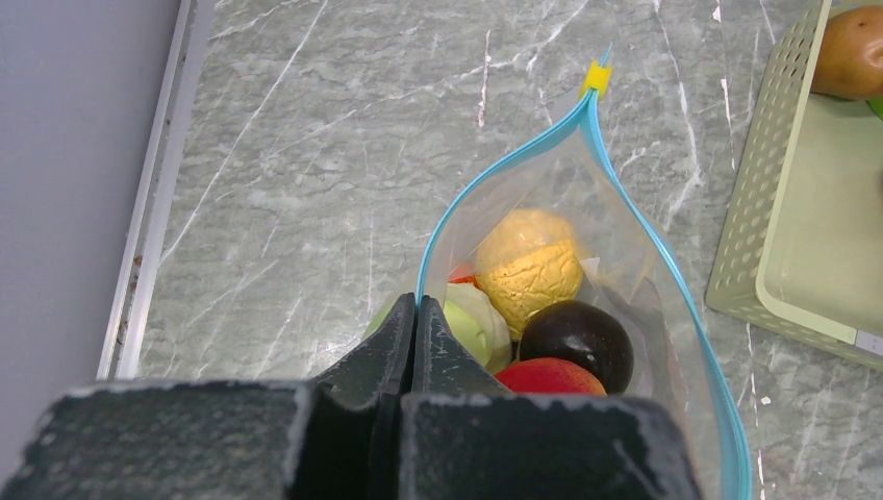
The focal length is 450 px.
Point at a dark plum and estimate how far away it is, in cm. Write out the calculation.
Position in the image: (575, 333)
Endpoints: (527, 321), (633, 361)
Apparent size = √((633 − 527)² + (361 − 321)²) = 113 px
True size ≈ 6.1 cm
Distance from the camera = focal length × true size / apparent size = 450 × 6.1 / 113 = 24.3 cm
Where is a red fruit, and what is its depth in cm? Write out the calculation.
Position in the image: (547, 375)
Endpoints: (498, 373), (596, 377)
Apparent size = √((596 − 498)² + (377 − 373)²) = 98 px
True size ≈ 4.6 cm
Distance from the camera = focal length × true size / apparent size = 450 × 4.6 / 98 = 21.1 cm
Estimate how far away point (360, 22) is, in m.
0.443
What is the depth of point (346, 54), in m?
0.434
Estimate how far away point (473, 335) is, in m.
0.236
